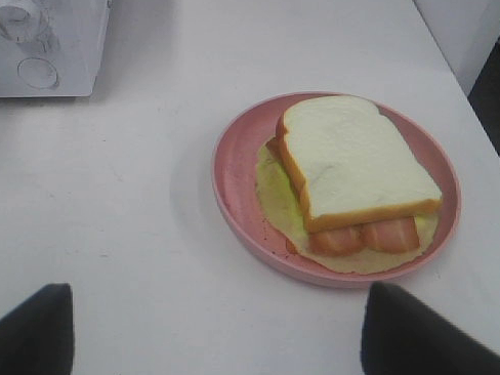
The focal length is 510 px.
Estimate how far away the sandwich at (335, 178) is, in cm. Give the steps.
Actual size ≈ 16.1 cm
Endpoints: (286, 109), (397, 266)
Apparent size = √((397 - 286)² + (266 - 109)²) = 192 px
Depth = focal length · actual size / apparent size = 510 · 16.1 / 192 = 42.8 cm
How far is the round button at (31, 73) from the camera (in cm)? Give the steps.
Actual size ≈ 3.6 cm
Endpoints: (17, 73), (56, 73)
Apparent size = 56 - 17 = 39 px
Depth = focal length · actual size / apparent size = 510 · 3.6 / 39 = 47.1 cm
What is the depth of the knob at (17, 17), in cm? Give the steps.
Actual size ≈ 3.8 cm
Endpoints: (2, 33), (33, 2)
Apparent size = √((33 - 2)² + (33 - 2)²) = 44 px
Depth = focal length · actual size / apparent size = 510 · 3.8 / 44 = 44.0 cm
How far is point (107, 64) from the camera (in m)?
0.571
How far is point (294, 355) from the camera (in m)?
0.364
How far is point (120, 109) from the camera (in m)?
0.524
